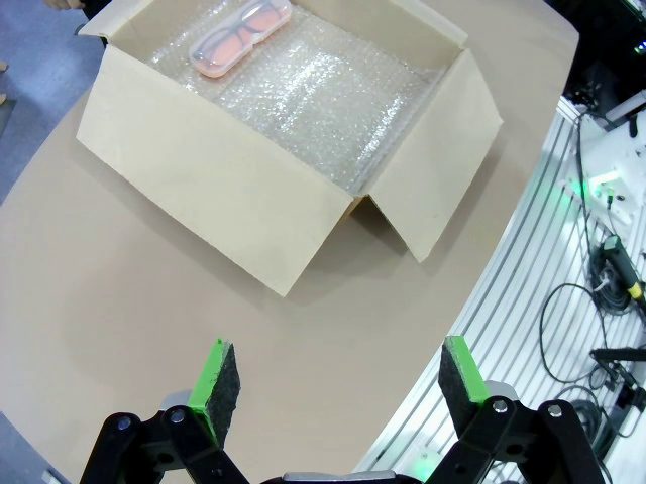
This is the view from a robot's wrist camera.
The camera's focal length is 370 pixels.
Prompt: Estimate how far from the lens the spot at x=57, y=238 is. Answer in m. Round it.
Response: 0.38 metres

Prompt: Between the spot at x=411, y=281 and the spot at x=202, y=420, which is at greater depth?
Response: the spot at x=411, y=281

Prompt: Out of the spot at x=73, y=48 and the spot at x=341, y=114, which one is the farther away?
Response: the spot at x=73, y=48

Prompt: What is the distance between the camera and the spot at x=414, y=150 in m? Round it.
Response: 0.35 metres

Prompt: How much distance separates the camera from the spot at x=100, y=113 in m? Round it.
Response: 0.36 metres

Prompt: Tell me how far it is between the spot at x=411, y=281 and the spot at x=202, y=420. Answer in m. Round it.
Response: 0.36 metres

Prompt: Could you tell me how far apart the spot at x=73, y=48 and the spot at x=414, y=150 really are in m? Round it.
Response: 1.99 metres

